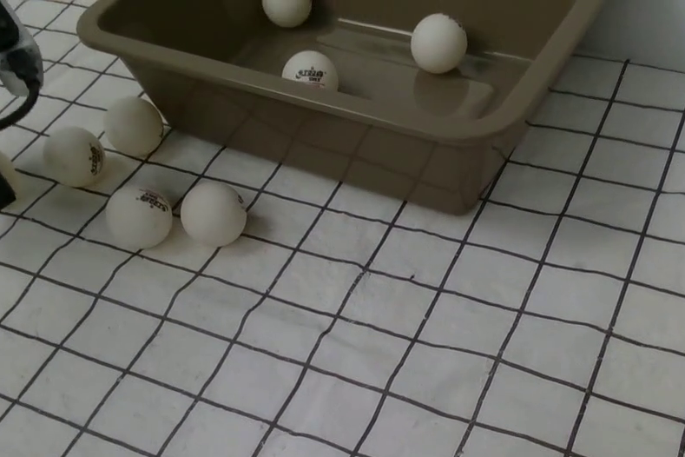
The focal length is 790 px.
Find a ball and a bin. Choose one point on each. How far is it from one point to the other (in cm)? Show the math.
Ball: pixel (438, 42), depth ≈ 57.0 cm
Bin: pixel (411, 135), depth ≈ 44.7 cm
Offset in the image plane ≈ 10.2 cm
Depth offset = 57.0 - 44.7 = 12.3 cm
Distance = √(offset in the image plane² + depth offset²) = √(10.2² + 12.3²) = 16.0 cm
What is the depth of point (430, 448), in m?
0.401
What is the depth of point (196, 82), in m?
0.507
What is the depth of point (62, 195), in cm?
56.5
